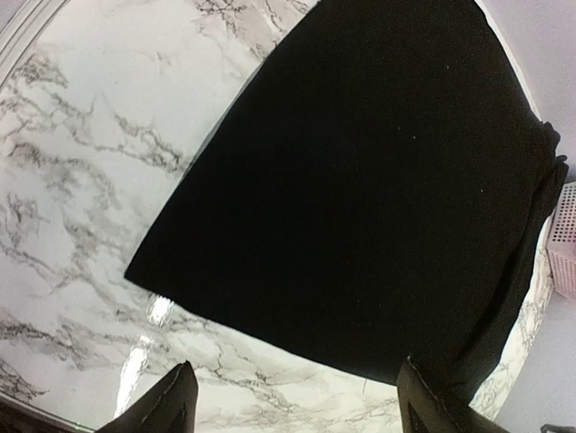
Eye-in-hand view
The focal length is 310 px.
Question: How far is the spot at (152, 395) from me, looking through this camera? Roughly is fine. Tell me briefly.
Answer: Approximately 7 centimeters.

Question: The spot at (196, 33) is it farther from camera than the spot at (242, 340)? Answer yes or no.
Answer: no

Question: Is the spot at (551, 210) or the spot at (357, 206) the nearer one? Answer in a sentence.
Answer: The spot at (357, 206) sits closer.

Question: Does the spot at (230, 347) sit beyond the 30 centimeters mark from the camera? Answer yes or no.
Answer: no

Question: I want to know how far the spot at (242, 340) is from the spot at (152, 395). Roughly is fine. Answer in a sentence.
Answer: My estimate is 17 centimeters.

Question: depth from camera for the spot at (269, 82)
Roughly is fine. Tell me briefly.
Answer: Estimated at 21 centimeters.

